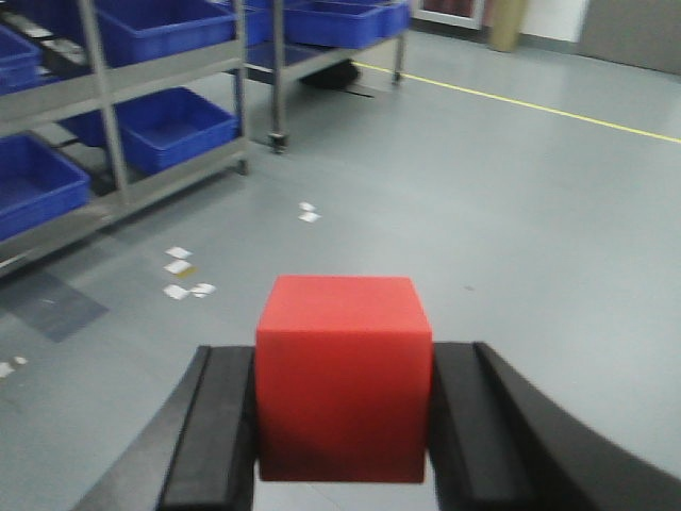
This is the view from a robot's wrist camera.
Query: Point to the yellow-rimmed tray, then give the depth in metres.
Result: I don't see any yellow-rimmed tray in this image.
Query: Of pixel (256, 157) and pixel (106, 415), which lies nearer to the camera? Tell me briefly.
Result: Pixel (106, 415) is closest.
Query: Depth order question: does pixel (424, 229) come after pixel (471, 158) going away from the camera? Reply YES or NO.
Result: NO
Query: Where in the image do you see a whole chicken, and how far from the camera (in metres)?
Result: No whole chicken in view, so I can't say.
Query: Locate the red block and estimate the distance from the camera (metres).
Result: (343, 389), 0.11m
